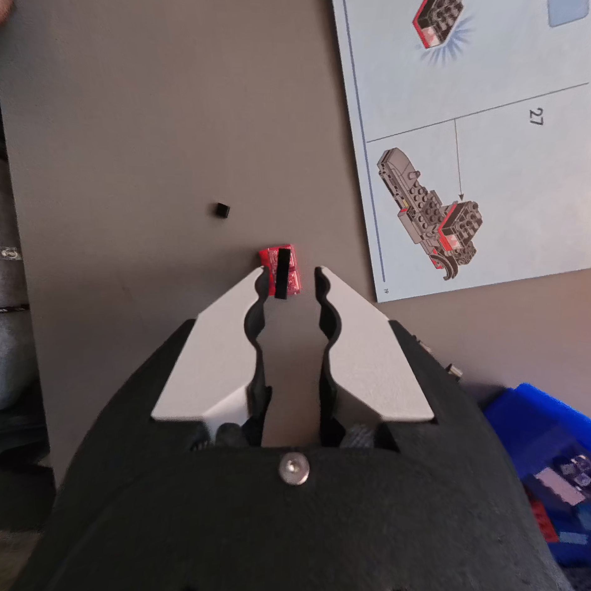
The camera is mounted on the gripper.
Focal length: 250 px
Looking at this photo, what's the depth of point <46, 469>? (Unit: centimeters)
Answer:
32.2 cm
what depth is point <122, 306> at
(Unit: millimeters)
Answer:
197 mm
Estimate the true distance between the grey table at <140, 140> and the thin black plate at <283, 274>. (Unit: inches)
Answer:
5.4 in
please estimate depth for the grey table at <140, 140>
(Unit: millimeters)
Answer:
171 mm
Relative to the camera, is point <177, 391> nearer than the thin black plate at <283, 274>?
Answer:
Yes
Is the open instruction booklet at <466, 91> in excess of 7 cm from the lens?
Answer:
Yes
